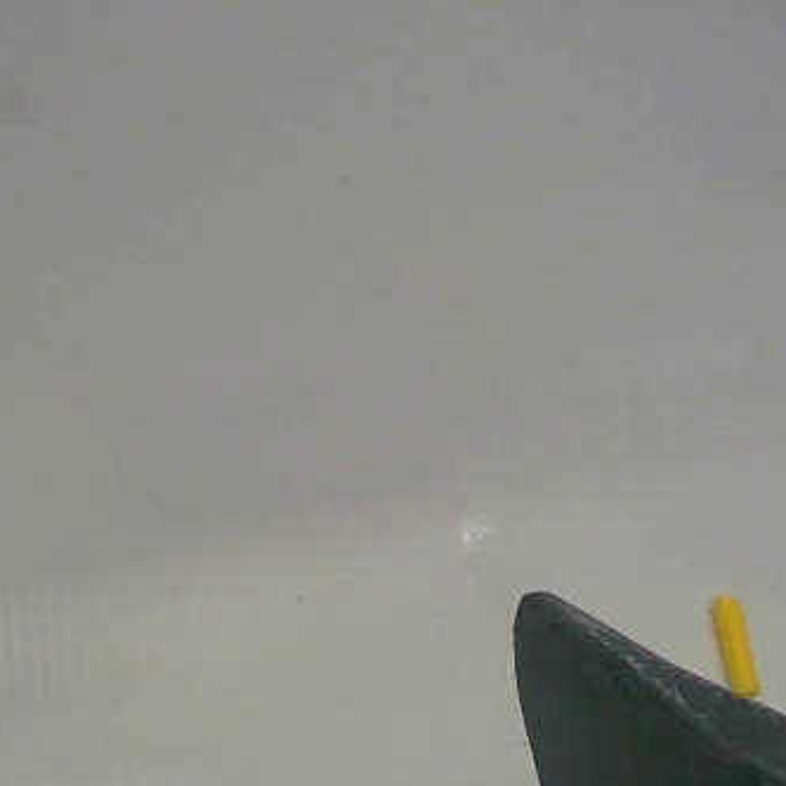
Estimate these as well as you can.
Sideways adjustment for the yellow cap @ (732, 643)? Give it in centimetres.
Right: 19.7 centimetres.

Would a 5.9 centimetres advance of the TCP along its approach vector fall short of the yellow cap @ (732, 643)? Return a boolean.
True

